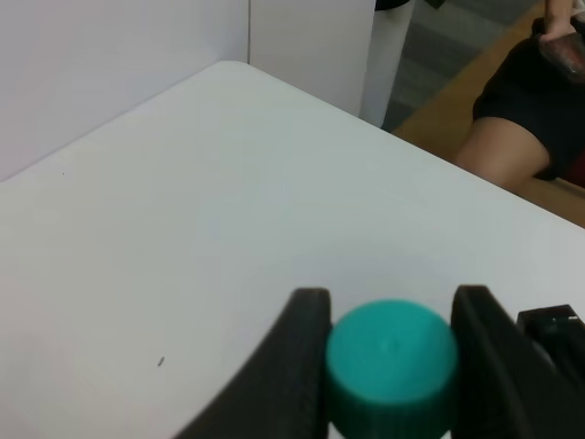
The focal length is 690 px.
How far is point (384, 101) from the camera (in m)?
1.676
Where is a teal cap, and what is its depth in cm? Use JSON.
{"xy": [393, 350], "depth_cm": 10.2}
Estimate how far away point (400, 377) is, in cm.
9.7
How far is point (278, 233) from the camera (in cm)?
57.5
